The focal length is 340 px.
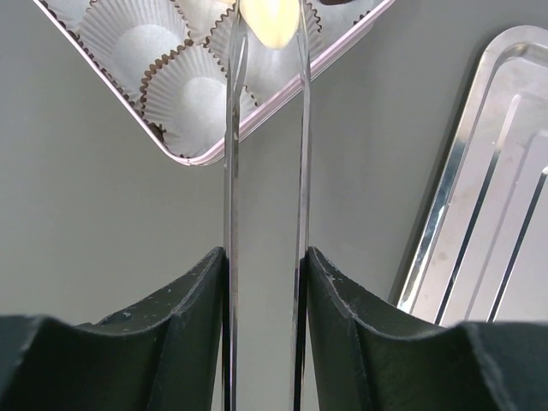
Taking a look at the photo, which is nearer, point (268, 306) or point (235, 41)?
point (235, 41)

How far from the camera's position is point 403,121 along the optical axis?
25.5cm

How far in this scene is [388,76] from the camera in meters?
0.251

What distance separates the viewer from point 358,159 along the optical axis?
0.837 ft

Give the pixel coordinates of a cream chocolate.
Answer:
[269,21]

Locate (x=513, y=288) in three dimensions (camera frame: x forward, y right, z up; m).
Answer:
(0.274, 0.198, -0.067)

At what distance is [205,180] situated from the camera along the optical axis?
249mm

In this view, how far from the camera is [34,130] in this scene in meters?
0.237

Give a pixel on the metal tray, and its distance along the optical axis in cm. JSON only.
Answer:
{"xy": [497, 214], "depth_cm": 26.6}

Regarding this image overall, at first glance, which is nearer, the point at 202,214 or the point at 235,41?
the point at 235,41

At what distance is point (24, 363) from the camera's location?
0.031 m

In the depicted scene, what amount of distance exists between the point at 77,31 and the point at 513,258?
1.154 ft

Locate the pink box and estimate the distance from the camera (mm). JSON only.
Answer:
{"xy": [267, 109], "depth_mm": 204}

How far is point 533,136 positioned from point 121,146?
1.039 feet

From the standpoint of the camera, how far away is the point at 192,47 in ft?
0.677

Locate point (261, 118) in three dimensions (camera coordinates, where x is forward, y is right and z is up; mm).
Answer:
(223, -8, 60)

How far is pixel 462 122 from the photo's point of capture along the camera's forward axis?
0.252m

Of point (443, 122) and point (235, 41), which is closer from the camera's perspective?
point (235, 41)

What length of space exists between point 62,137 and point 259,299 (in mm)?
187

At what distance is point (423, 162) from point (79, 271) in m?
0.275
